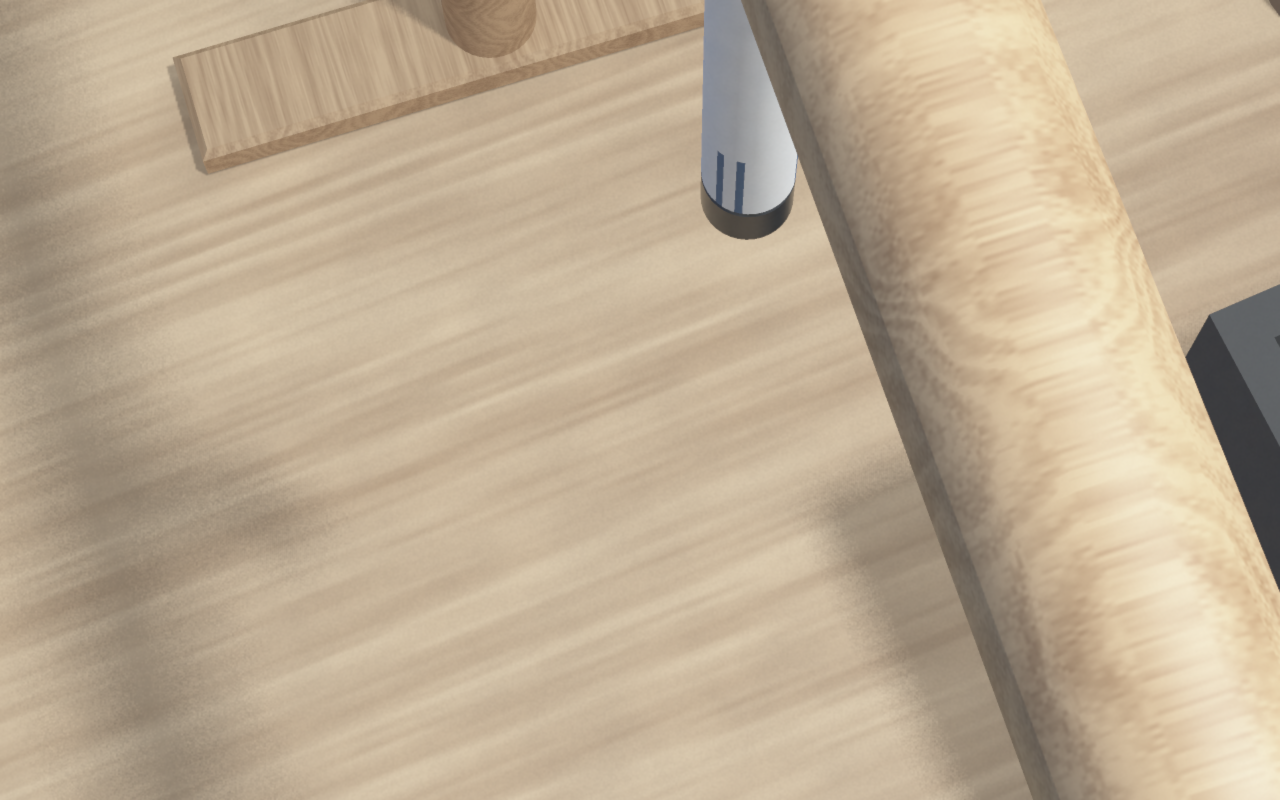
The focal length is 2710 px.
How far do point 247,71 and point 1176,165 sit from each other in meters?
0.236

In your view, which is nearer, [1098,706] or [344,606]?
[1098,706]

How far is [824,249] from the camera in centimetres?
68.1

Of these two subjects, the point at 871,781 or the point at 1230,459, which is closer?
the point at 1230,459

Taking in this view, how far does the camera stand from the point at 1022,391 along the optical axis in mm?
204

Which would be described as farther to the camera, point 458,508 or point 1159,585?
point 458,508

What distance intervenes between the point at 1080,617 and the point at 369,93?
502 millimetres

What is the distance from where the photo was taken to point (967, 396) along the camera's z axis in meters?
0.206

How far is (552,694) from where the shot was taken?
25.50 inches

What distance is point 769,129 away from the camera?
30.9cm

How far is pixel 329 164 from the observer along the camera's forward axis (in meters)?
0.690

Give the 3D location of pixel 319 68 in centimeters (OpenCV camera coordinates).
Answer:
(-8.1, -8.4, 68.5)

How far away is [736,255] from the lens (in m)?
0.681

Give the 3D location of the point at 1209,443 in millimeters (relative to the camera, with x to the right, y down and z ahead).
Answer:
(43, 3, 207)

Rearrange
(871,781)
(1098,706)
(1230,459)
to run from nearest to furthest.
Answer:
(1098,706)
(1230,459)
(871,781)

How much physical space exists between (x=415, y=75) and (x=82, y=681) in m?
0.171

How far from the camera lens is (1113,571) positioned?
0.199 metres

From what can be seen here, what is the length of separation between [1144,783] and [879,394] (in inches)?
18.70

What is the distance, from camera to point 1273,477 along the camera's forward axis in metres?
0.444

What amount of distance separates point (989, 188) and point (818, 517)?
45.4 cm

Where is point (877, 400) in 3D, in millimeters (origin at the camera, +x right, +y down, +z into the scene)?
(59, 0, 669)

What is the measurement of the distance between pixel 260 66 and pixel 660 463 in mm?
143

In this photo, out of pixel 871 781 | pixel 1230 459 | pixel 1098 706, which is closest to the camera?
pixel 1098 706
